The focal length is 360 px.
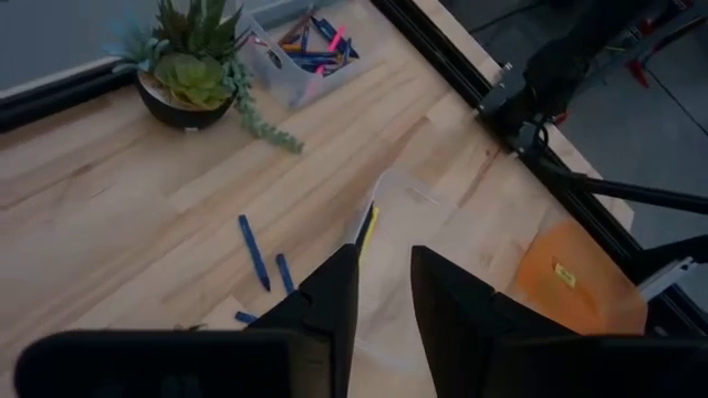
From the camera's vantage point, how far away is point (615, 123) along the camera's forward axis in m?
3.05

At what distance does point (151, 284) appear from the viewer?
33.6 cm

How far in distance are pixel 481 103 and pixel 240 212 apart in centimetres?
49.3

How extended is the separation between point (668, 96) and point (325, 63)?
4968mm

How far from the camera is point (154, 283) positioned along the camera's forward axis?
0.34m

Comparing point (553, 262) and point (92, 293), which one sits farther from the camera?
point (553, 262)

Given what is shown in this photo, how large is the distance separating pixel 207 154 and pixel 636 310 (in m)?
0.67

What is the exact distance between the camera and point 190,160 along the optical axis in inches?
15.65

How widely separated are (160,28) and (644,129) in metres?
4.10

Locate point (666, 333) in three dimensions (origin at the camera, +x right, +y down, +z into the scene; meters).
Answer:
(0.608, 0.257, 0.695)

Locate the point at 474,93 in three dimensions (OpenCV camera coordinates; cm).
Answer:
(22.3, -20.7, 67.7)

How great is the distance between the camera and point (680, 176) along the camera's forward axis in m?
3.20

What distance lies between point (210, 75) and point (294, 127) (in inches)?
5.40

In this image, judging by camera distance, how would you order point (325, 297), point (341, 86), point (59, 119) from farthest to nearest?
point (341, 86) → point (59, 119) → point (325, 297)

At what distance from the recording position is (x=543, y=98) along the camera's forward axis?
1.963 feet

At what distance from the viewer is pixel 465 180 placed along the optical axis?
589mm

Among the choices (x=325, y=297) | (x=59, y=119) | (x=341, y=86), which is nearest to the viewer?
(x=325, y=297)

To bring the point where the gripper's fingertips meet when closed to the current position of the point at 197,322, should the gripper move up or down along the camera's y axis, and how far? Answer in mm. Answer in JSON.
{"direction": "down", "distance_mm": 96}

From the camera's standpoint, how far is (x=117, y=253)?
1.091 feet

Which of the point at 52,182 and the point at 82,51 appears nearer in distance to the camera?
the point at 52,182

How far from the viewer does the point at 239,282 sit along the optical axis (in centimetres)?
37.2

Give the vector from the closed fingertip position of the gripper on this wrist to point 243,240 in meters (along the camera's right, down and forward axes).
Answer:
(-0.133, 0.023, 0.281)

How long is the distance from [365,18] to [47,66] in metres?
0.48

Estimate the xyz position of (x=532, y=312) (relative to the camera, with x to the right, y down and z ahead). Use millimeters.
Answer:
(32, 20, 65)

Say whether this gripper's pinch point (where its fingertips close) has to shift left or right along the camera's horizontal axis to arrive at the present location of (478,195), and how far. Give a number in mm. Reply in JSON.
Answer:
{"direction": "right", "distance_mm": 192}

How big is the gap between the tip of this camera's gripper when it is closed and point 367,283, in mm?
338

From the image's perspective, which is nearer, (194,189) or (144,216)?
(144,216)
